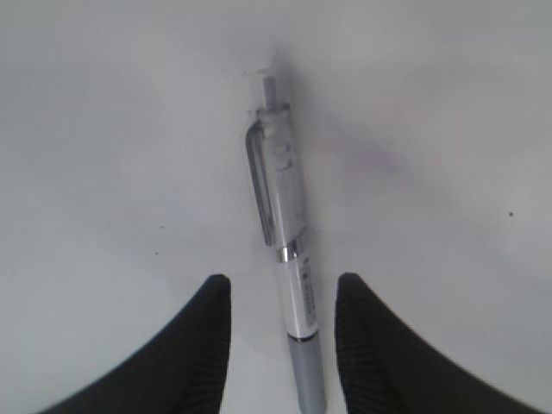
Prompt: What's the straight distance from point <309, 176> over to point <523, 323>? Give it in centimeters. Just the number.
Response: 9.8

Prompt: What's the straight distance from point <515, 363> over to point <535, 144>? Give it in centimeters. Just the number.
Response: 8.7

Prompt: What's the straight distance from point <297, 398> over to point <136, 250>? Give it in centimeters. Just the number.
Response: 8.9

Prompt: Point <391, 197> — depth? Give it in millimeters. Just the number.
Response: 141

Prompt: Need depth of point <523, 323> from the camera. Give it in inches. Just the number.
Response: 6.2

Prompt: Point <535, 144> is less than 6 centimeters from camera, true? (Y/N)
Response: N

